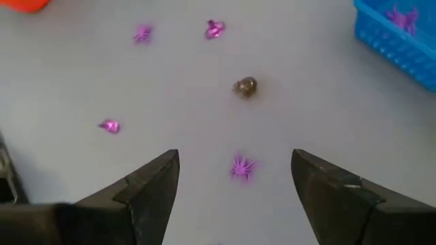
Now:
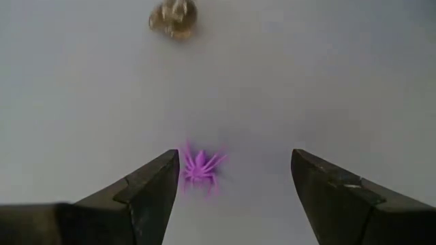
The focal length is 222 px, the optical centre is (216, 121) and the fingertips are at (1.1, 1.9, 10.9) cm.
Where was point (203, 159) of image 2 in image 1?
[245, 163]
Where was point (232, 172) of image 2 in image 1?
[263, 173]
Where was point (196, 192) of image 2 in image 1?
[236, 181]
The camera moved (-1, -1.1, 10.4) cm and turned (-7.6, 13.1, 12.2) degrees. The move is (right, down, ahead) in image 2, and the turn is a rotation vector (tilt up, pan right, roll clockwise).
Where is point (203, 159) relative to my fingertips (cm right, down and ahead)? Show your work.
Same point in image 1: (245, 163)
Lens distortion: small
Without the rotation = (245, 163) rotated by (7.6, -13.1, -12.2) degrees = (199, 131)
Shift in y = 131 - 159 = -28 px
Pixels from centre = 131 - 121 = 10 px
Depth = (focal length · move down - pixels from centre · move ahead) / shift = (222 · (-1.1) - 10 · 10.4) / (-28) = (-244.2 - 104) / (-28) = -348.2 / (-28) = 12.4 cm
Right of the camera = (x - centre x) · depth / focal length = (203 - 216) · 12.4 / 222 = -0.7 cm
Down from the camera = (y - centre y) · depth / focal length = (159 - 121) · 12.4 / 222 = 2.1 cm
From the fingertips = (right, down, depth) - fingertips = (-0.7, 2.1, 12.4) - (1.1, 1.9, 10.9) = (-1.8, 0.2, 1.5) cm
If I closed now, would that point be between the fingertips? maybe
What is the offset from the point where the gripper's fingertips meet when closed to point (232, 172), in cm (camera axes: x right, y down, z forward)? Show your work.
Same point in image 1: (263, 173)
Lens distortion: small
Without the rotation = (263, 173) rotated by (7.6, -13.1, -12.2) degrees = (218, 137)
Shift in y = 137 - 172 = -35 px
Pixels from centre = 137 - 121 = 16 px
Depth = (focal length · move down - pixels from centre · move ahead) / shift = (222 · (-1.1) - 16 · 10.4) / (-35) = (-244.2 - 166.4) / (-35) = -410.6 / (-35) = 11.7 cm
Right of the camera = (x - centre x) · depth / focal length = (232 - 216) · 11.7 / 222 = 0.8 cm
Down from the camera = (y - centre y) · depth / focal length = (172 - 121) · 11.7 / 222 = 2.7 cm
From the fingertips = (right, down, depth) - fingertips = (0.8, 2.7, 11.7) - (1.1, 1.9, 10.9) = (-0.3, 0.8, 0.8) cm
If I closed now, would that point be between the fingertips? maybe
